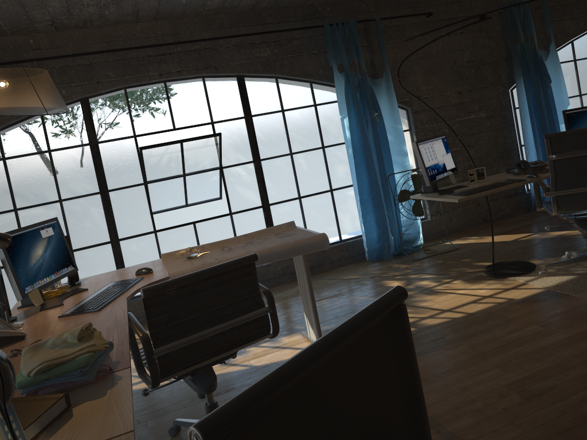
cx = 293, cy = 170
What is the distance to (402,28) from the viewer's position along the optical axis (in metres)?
5.13

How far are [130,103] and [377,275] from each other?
77.6 ft

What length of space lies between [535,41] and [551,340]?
387 cm

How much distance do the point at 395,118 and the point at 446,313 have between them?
217 centimetres

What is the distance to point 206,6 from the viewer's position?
420cm

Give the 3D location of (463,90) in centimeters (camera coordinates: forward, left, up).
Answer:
(537, -180, 86)

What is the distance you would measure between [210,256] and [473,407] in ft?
4.95

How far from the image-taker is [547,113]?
547cm

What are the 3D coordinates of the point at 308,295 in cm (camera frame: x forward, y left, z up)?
(308, -9, -76)

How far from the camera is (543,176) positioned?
337 cm

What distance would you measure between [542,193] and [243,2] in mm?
3788

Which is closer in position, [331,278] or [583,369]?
[583,369]

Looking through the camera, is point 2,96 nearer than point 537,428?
No

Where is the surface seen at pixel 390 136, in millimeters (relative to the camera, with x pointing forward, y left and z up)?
(4930, -947, 334)

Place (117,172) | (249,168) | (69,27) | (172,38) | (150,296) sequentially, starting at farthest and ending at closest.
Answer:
1. (117,172)
2. (249,168)
3. (172,38)
4. (69,27)
5. (150,296)

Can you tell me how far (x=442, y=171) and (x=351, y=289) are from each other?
4.20 ft

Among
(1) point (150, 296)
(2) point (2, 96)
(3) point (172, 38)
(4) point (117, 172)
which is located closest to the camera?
(1) point (150, 296)

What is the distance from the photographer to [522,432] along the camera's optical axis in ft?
6.47

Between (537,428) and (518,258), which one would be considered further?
(518,258)

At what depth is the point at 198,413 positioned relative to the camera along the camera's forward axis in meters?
2.61

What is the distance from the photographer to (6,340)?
1.90 meters

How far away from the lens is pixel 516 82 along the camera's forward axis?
17.8 ft

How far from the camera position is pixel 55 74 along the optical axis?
4089 mm
